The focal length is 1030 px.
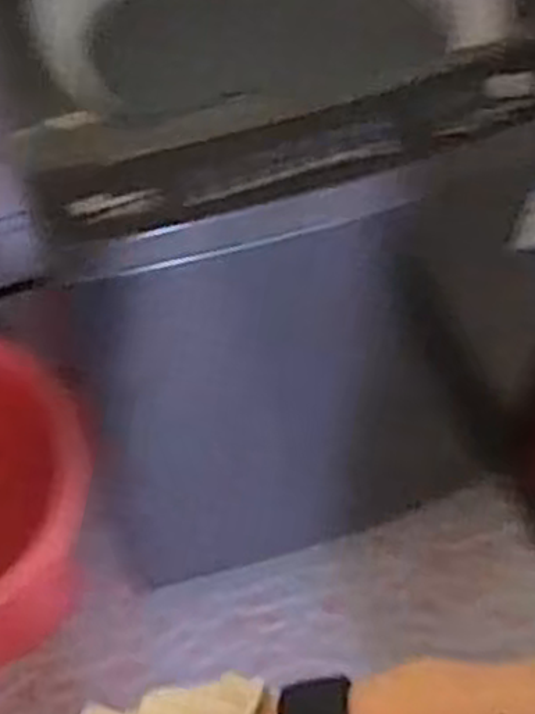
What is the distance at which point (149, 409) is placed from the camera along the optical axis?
146.9cm

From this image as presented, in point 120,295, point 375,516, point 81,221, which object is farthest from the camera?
point 375,516

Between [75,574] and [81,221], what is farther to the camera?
[75,574]

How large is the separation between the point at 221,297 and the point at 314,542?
0.392m

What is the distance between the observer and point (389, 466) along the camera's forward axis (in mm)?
1541

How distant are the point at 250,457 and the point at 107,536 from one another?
23.5cm

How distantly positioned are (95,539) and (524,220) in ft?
2.618

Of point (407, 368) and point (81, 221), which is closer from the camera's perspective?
point (81, 221)

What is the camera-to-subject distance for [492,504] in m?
1.553

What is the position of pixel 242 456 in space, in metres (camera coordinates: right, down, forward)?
(-0.039, 0.141, 1.516)

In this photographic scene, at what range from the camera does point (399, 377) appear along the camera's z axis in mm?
1503

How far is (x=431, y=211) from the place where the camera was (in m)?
1.394

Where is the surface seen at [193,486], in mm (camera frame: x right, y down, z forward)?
(-109, 186, 1513)

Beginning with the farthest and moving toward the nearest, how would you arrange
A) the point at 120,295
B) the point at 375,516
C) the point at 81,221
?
the point at 375,516 > the point at 120,295 > the point at 81,221

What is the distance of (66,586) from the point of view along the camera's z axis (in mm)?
1471

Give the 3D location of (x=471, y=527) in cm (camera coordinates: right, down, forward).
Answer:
(28.7, 24.0, 156.4)

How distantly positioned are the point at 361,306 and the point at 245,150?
66.9cm

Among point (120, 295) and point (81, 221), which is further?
point (120, 295)

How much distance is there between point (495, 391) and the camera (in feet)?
4.929

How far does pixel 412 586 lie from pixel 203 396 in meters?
0.416

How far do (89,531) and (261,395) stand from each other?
313mm

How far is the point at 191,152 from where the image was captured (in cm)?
81.1

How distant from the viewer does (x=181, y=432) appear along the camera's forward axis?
1488mm
